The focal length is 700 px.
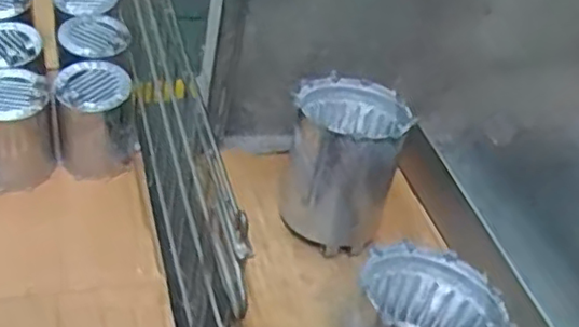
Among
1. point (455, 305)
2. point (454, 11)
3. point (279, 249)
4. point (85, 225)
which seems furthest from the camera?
point (85, 225)

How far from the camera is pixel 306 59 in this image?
676mm

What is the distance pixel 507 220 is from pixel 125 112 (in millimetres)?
417

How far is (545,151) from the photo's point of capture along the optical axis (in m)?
0.691

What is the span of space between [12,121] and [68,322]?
220mm

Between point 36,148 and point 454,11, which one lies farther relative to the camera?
point 36,148

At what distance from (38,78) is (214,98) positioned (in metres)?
0.246

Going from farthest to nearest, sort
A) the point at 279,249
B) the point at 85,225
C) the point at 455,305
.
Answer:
1. the point at 85,225
2. the point at 279,249
3. the point at 455,305

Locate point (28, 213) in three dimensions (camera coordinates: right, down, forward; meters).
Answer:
(-0.296, 0.057, 0.766)

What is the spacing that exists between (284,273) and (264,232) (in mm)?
41

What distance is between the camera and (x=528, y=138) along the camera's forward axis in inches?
27.61

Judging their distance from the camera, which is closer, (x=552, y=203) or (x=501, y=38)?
(x=552, y=203)

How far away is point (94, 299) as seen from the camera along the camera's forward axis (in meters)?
0.711

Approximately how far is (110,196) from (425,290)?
415mm

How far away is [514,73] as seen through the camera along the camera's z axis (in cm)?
76.0

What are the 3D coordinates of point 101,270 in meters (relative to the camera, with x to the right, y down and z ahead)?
(-0.199, 0.114, 0.724)

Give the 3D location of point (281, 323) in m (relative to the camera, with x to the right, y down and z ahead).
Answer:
(-0.007, 0.125, 0.550)

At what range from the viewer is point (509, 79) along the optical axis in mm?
762

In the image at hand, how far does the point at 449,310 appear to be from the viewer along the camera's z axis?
1.641 ft

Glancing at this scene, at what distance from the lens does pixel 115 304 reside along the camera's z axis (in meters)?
0.711

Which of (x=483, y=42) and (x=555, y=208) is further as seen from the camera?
(x=483, y=42)

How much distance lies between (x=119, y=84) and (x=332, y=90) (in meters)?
0.277

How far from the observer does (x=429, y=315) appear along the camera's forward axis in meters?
0.514
